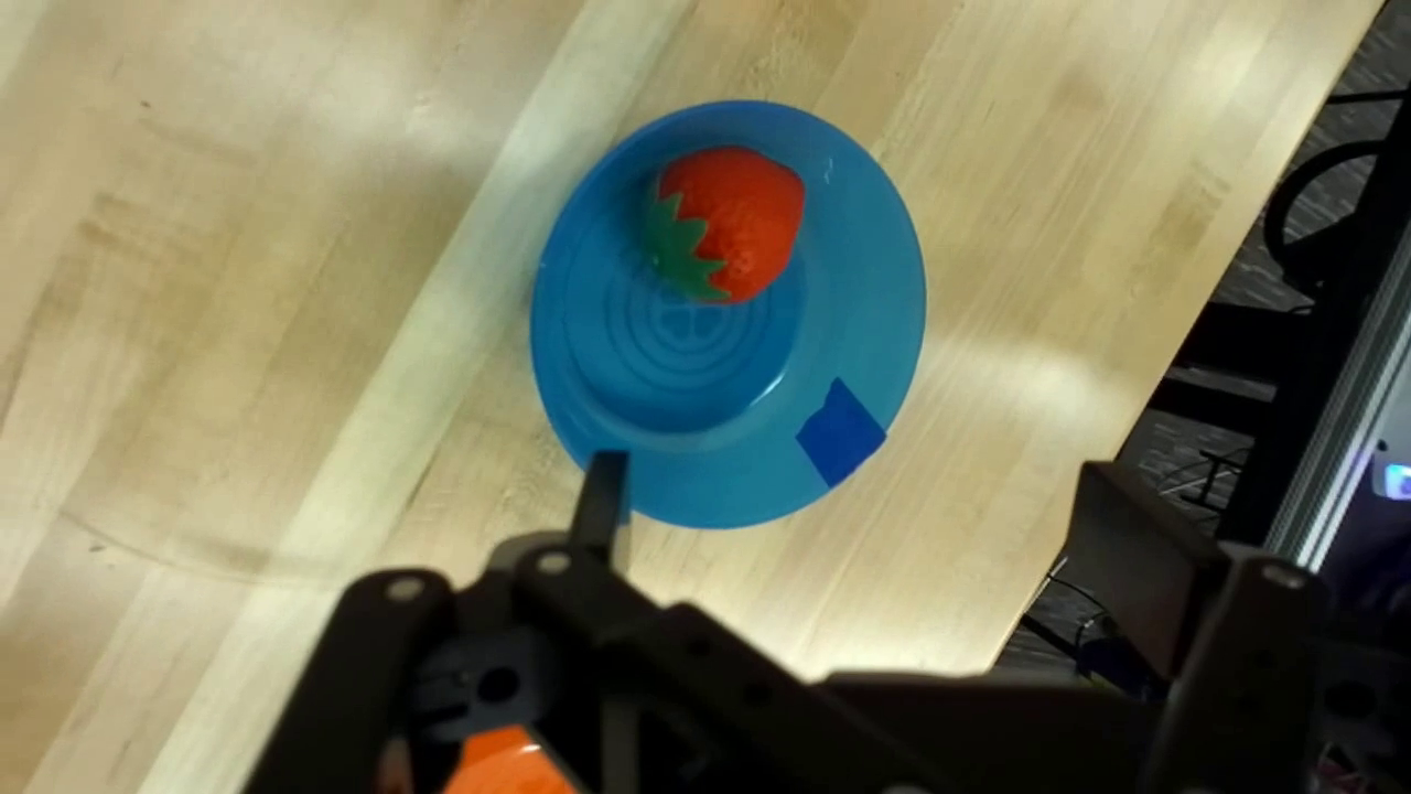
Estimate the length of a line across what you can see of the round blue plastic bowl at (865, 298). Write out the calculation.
Physical span ≈ 12.3 cm
Edge pixels: (727, 102), (727, 528)
Span in the image = 528 − 102 = 426 px
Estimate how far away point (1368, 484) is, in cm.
58.8
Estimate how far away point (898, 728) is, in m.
0.084
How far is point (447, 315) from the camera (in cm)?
24.5
